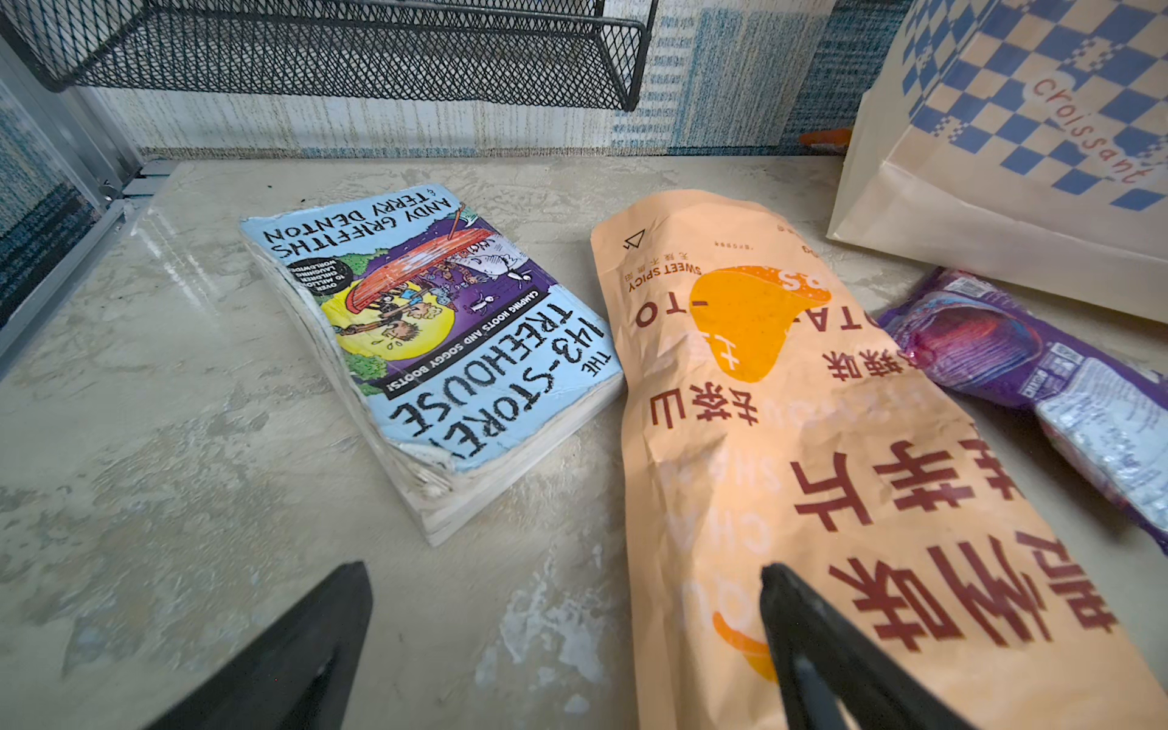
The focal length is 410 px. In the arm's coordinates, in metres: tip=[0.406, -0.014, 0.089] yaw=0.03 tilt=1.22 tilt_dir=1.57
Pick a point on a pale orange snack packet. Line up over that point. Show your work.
Pale orange snack packet: pixel (805, 457)
Going straight down, the gripper lands at: (544, 651)
Error right in the picture ≈ 0.105 m
Error up in the picture ≈ 0.056 m
Picture right, in the arm's axes = (cos(yaw), sin(yaw)) = (cos(0.03), sin(0.03)) = (1.000, 0.030)
Picture up, in the arm's axes = (-sin(yaw), cos(yaw)) = (-0.030, 1.000)
Move = error right × picture right + error up × picture up = 0.105 × (1.000, 0.030) + 0.056 × (-0.030, 1.000) = (0.103, 0.059) m
Target = tip + move = (0.406, -0.014) + (0.103, 0.059) = (0.509, 0.045) m
Length of the move = √(0.103² + 0.059²) = 0.119 m
Lined up before the move (within 0.02 m)? 0.119 ≥ 0.02, so no
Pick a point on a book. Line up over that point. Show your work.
Book: pixel (472, 363)
Going straight down, the gripper lands at: (544, 651)
Error right in the picture ≈ -0.036 m
Error up in the picture ≈ 0.099 m
Picture right, in the arm's axes = (cos(yaw), sin(yaw)) = (cos(0.03), sin(0.03)) = (1.000, 0.030)
Picture up, in the arm's axes = (-sin(yaw), cos(yaw)) = (-0.030, 1.000)
Move = error right × picture right + error up × picture up = -0.036 × (1.000, 0.030) + 0.099 × (-0.030, 1.000) = (-0.039, 0.098) m
Target = tip + move = (0.406, -0.014) + (-0.039, 0.098) = (0.367, 0.084) m
Length of the move = √((-0.039)² + 0.098²) = 0.105 m
Lined up before the move (within 0.02 m)? 0.105 ≥ 0.02, so no
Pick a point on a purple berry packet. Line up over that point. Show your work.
Purple berry packet: pixel (983, 348)
Going straight down, the gripper lands at: (544, 651)
Error right in the picture ≈ 0.232 m
Error up in the picture ≈ 0.120 m
Picture right, in the arm's axes = (cos(yaw), sin(yaw)) = (cos(0.03), sin(0.03)) = (1.000, 0.030)
Picture up, in the arm's axes = (-sin(yaw), cos(yaw)) = (-0.030, 1.000)
Move = error right × picture right + error up × picture up = 0.232 × (1.000, 0.030) + 0.120 × (-0.030, 1.000) = (0.228, 0.127) m
Target = tip + move = (0.406, -0.014) + (0.228, 0.127) = (0.634, 0.113) m
Length of the move = √(0.228² + 0.127²) = 0.261 m
Lined up before the move (within 0.02 m)? 0.261 ≥ 0.02, so no
